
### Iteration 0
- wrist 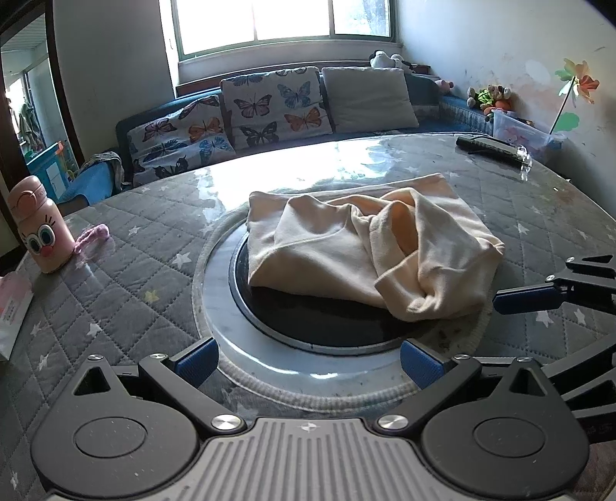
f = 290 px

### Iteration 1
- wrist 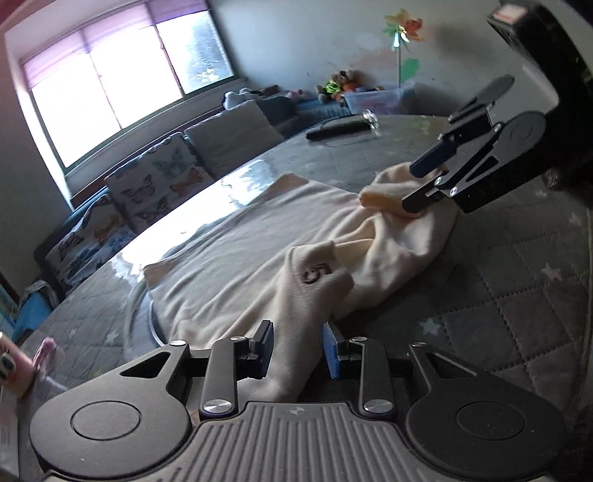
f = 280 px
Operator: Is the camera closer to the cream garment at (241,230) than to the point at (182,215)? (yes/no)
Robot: yes
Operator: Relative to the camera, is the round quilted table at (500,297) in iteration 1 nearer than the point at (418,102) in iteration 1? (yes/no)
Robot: yes
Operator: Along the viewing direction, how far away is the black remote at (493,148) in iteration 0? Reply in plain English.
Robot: Approximately 49.7 centimetres.
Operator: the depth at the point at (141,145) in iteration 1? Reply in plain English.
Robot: The camera is 206.1 centimetres from the point at (141,145) in iteration 1.
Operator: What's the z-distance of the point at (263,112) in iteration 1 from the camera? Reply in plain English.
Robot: The camera is 194.6 centimetres from the point at (263,112) in iteration 1.
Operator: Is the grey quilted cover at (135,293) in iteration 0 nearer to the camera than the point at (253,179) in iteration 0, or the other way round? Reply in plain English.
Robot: That's the grey quilted cover at (135,293) in iteration 0.
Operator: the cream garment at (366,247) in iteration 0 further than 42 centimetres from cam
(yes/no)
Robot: no
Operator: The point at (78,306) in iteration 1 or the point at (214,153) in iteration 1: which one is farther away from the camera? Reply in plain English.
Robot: The point at (214,153) in iteration 1.
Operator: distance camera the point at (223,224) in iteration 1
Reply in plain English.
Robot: 41.1 centimetres or so.
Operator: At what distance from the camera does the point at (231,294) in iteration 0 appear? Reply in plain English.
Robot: It's roughly 27.0 centimetres from the lens.
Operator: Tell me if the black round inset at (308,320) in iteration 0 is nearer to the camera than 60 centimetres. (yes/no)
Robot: yes
